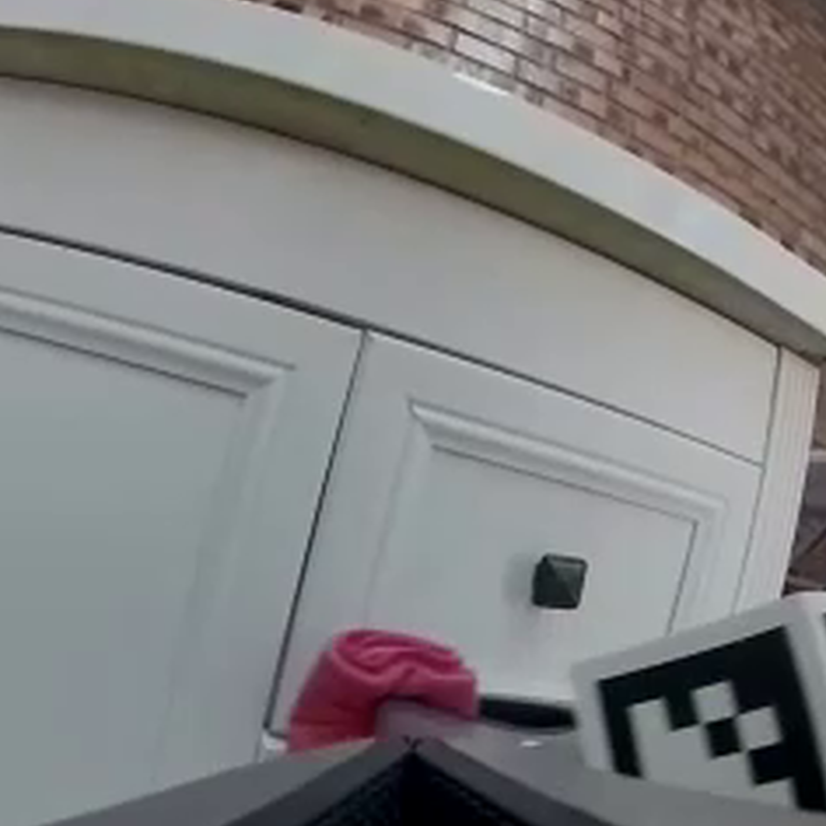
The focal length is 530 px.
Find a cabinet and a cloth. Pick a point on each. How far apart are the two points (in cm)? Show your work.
Cabinet: at (43, 533), depth ~ 24.0 cm
Cloth: at (379, 684), depth ~ 22.0 cm
Offset in the image plane ~ 18.3 cm
Depth offset = 24.0 - 22.0 = 2.0 cm
Straight-line distance = sqrt(offset in the image plane**2 + depth offset**2) = sqrt(18.3**2 + 2.0**2) = 18.4 cm
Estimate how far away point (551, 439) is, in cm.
29.7
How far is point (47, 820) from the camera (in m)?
0.239
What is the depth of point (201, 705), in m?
0.259
